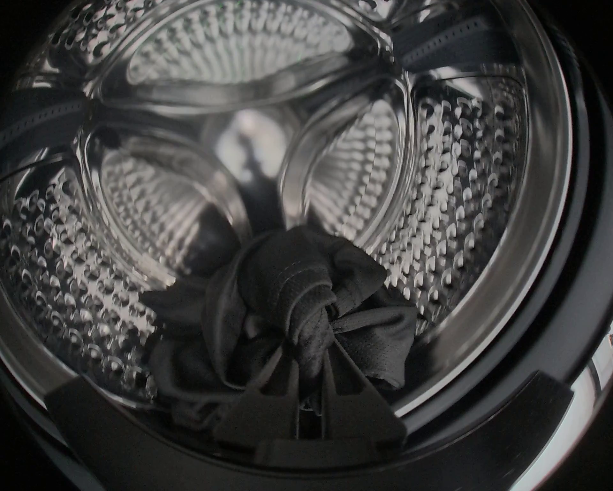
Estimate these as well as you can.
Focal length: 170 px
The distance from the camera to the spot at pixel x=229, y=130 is 137 mm.
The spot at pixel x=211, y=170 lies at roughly 154 mm from the camera.
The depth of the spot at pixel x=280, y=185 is 175 mm.
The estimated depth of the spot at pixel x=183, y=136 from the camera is 130 mm.
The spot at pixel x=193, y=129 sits 129 mm from the camera.
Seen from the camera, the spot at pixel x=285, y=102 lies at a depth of 136 mm.
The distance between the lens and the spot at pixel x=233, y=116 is 131 mm.
